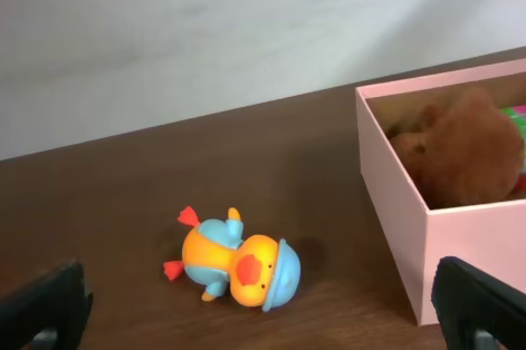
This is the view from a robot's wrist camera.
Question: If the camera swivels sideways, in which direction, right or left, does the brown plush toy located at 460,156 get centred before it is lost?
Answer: right

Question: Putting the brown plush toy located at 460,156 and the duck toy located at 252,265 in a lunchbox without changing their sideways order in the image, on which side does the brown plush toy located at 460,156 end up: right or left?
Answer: right

